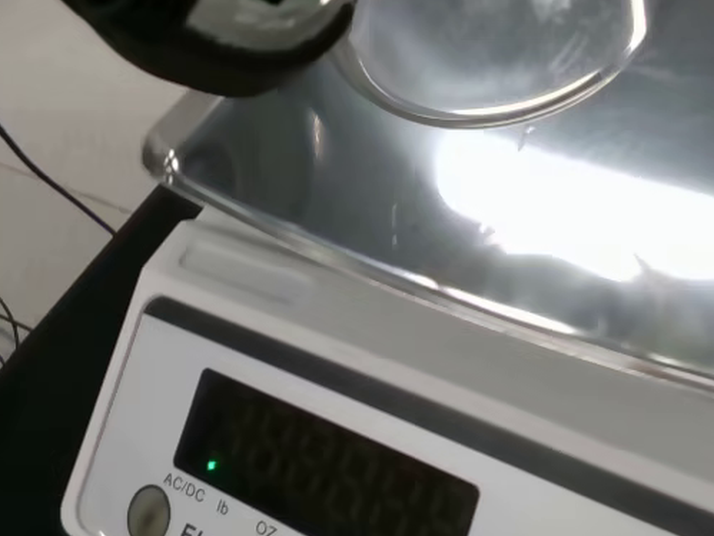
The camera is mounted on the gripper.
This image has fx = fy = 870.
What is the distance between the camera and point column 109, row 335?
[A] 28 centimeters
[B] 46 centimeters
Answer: [A]
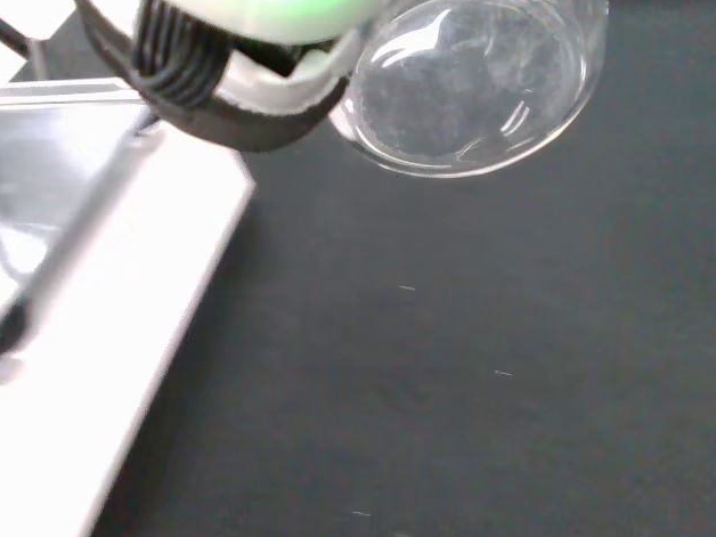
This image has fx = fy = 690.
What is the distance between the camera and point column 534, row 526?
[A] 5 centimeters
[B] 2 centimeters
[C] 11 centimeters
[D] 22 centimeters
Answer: [D]
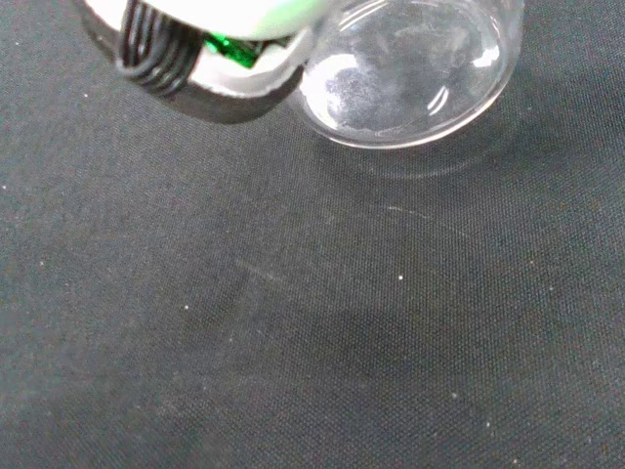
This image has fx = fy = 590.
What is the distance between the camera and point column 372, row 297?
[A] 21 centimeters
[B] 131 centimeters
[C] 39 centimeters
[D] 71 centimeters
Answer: [A]
